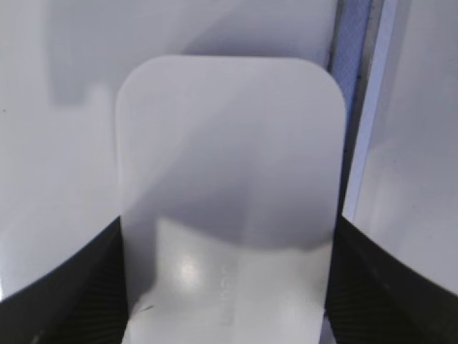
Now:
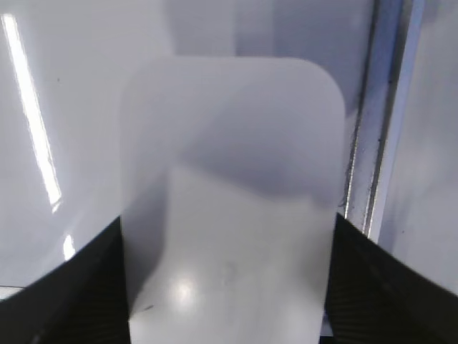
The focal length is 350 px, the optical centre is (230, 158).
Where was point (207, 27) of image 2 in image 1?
[126, 9]
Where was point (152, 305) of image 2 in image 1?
moved
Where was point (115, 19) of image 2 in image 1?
out of view
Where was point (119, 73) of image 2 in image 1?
[3, 62]
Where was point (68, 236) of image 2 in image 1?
out of view
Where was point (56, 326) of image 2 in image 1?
on the gripper
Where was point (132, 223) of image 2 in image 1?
moved
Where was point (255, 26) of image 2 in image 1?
[189, 14]
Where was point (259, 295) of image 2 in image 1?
out of view
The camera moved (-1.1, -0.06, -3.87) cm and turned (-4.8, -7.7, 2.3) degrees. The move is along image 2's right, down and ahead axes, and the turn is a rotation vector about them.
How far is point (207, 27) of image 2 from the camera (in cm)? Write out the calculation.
In image 1: (126, 9)
Lens distortion: small
With the camera's turn undone = (126, 9) rotated by (4.8, 7.7, -2.3) degrees = (166, -18)
Parallax in y = -18 - 27 = -45 px
Pixels from centre = -18 - 158 = -176 px
Depth = (focal length · move down - pixels from centre · move ahead) / parallax = (350 · (-0.06) - (-176) · (-3.87)) / (-45) = (-21 - 681.12) / (-45) = -702.12 / (-45) = 15.6 cm
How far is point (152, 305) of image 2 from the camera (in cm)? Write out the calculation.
In image 1: it moved, so can't triangulate
Estimated depth ≈ 10.3 cm
